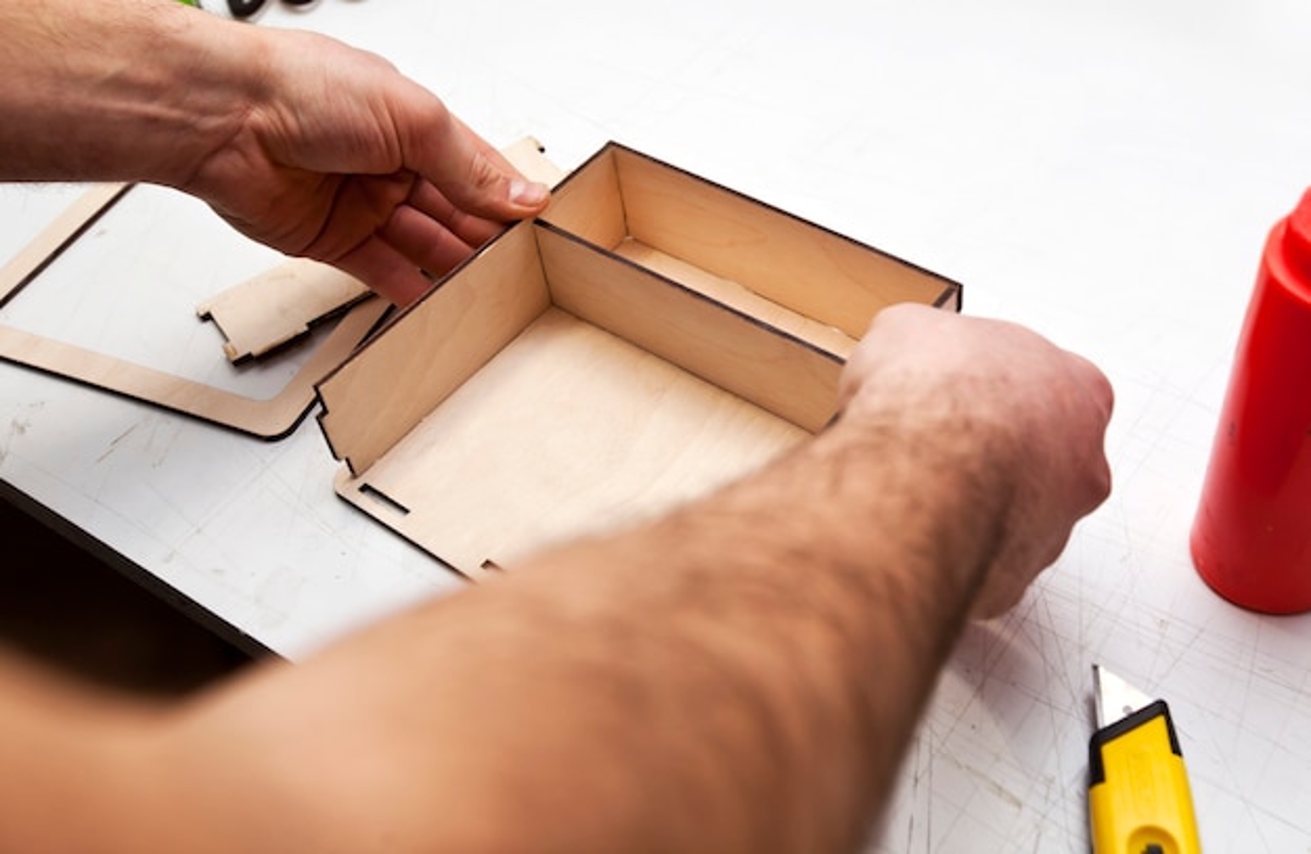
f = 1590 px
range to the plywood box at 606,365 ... 65.5 centimetres
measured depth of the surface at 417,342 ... 62.0 centimetres
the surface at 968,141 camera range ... 71.5 centimetres
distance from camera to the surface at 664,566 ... 40.9 centimetres
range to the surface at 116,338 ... 68.2 centimetres
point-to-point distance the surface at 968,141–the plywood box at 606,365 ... 20.0 centimetres
